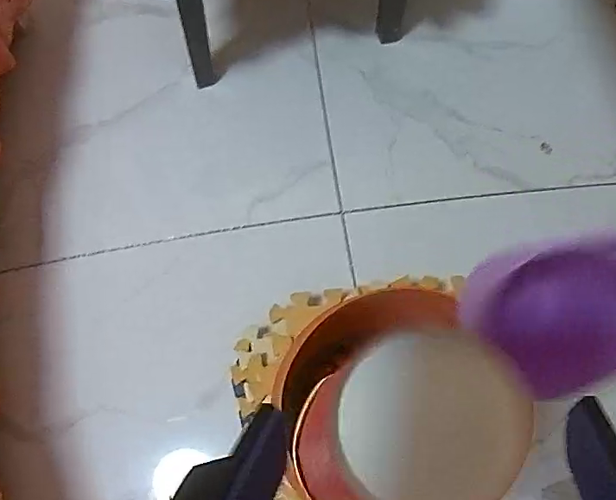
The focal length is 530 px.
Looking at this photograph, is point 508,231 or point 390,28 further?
point 390,28

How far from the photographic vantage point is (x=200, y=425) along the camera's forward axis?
0.733 m

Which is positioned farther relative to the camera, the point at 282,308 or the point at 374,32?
the point at 374,32

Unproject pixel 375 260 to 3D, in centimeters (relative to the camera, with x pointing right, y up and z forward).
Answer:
(10.3, -1.6, 81.5)

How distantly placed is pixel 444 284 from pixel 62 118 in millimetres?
757

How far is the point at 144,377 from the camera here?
2.484 feet

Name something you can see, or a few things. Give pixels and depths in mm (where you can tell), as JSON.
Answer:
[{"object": "red paper cup", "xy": [428, 428]}, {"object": "yellow foam mat", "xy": [256, 359], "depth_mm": 748}, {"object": "purple cup", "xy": [558, 325]}, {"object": "orange bin", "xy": [377, 309]}]

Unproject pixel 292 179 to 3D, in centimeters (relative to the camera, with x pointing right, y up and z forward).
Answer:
(-2.7, 11.5, 86.4)

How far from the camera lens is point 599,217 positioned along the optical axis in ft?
2.742

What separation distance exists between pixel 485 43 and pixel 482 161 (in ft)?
0.946

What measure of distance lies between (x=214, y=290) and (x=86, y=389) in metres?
0.256

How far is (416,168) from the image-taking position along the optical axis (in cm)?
86.9

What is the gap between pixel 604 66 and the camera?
3.169 feet

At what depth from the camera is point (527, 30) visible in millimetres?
991

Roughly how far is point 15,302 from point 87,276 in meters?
0.143

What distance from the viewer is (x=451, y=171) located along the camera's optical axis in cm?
86.7

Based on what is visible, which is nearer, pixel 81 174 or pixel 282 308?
pixel 282 308

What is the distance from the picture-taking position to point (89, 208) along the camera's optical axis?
85.2 cm
